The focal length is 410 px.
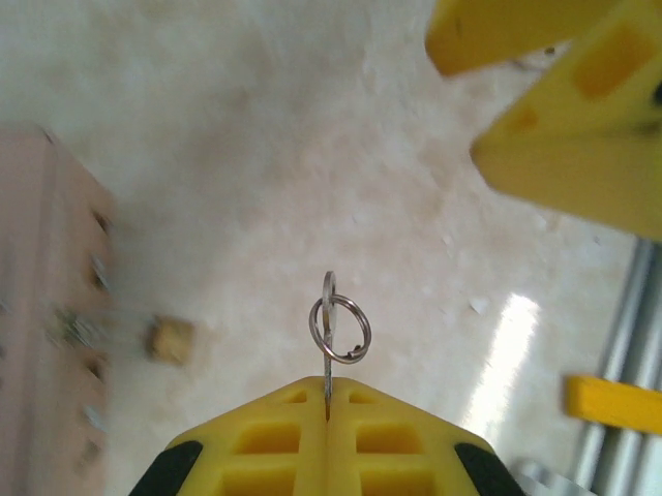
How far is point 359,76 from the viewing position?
375mm

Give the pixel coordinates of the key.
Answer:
[328,375]

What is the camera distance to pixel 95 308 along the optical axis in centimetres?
27.8

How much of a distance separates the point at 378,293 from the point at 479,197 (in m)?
0.12

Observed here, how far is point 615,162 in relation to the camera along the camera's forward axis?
0.06 metres

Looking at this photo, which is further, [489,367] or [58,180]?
[489,367]

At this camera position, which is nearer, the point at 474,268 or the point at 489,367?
the point at 489,367

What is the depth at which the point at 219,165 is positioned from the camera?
341 millimetres

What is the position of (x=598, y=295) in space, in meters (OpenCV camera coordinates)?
(0.220, 0.035, 0.322)

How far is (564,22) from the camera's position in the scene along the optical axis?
0.11 meters

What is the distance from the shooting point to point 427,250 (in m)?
0.33

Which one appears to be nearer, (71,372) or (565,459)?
(71,372)

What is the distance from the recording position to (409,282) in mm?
319

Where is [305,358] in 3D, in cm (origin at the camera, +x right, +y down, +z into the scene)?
(-1.3, 7.8, 29.8)

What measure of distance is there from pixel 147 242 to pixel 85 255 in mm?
54

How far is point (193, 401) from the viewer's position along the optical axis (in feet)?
0.94

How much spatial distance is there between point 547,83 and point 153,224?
1.007ft

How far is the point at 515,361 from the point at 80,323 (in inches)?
11.91
